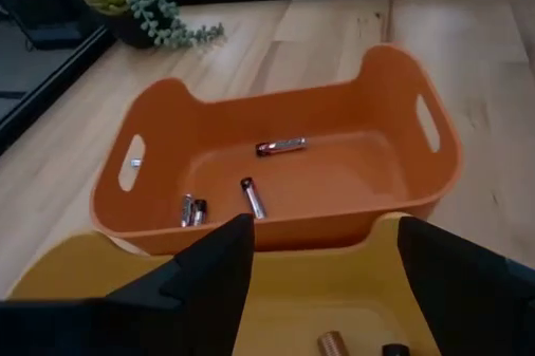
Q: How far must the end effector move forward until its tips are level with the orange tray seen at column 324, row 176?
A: 6.2 inches
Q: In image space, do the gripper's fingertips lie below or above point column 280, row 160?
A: below
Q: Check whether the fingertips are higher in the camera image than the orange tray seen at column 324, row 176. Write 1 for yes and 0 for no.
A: 0
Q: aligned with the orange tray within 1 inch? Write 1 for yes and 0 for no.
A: 0
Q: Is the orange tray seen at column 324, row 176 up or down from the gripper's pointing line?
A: down
